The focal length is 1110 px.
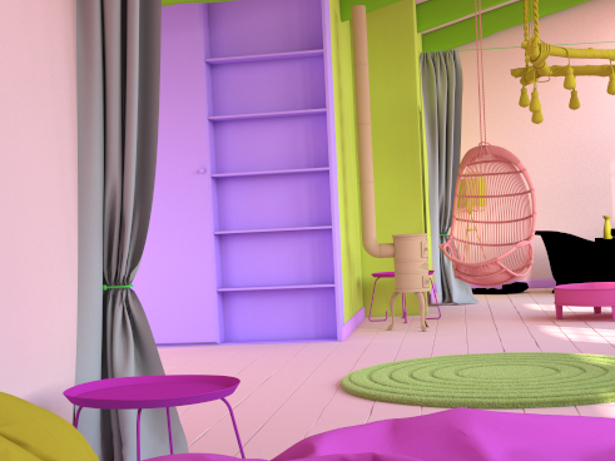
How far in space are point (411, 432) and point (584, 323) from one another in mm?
7139

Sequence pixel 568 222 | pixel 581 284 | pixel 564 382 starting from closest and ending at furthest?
pixel 564 382
pixel 581 284
pixel 568 222

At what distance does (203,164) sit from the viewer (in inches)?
357

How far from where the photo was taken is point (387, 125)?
36.3 feet

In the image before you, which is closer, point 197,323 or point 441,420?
point 441,420

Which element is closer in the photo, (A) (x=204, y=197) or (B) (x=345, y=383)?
(B) (x=345, y=383)

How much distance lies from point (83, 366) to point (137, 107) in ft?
3.47

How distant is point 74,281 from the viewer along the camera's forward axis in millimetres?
4309

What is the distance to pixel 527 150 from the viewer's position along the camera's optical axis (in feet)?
46.3

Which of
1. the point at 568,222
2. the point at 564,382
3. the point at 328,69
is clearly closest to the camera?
the point at 564,382

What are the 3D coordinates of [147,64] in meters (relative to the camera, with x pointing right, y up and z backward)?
(-0.66, 0.68, -4.55)

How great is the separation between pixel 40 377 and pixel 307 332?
17.8 ft

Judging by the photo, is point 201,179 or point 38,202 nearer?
point 38,202

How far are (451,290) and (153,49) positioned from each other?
805 cm

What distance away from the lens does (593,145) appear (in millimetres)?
13999

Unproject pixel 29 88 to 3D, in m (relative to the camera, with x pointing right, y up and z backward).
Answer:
(-1.00, 0.51, -3.95)

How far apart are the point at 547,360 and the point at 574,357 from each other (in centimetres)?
19

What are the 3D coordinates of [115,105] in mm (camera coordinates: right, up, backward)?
(-773, 503, -4453)

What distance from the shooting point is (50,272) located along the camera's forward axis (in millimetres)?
4059

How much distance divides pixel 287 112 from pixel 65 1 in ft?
15.4

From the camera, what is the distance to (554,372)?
6.43 meters

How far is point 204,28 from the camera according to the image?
914 centimetres

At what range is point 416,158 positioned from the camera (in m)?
11.0
